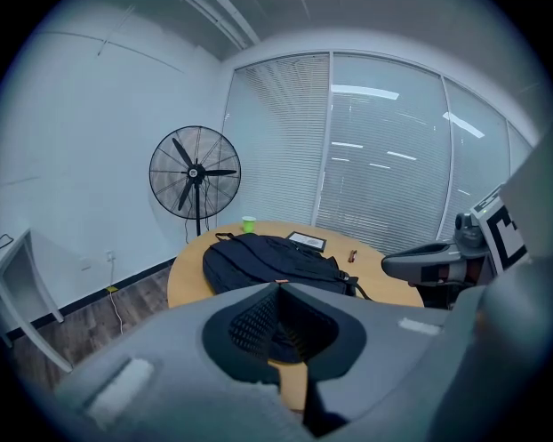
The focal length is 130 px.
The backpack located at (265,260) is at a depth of 43 cm.
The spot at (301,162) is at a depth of 102 cm.
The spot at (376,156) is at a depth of 79 cm.
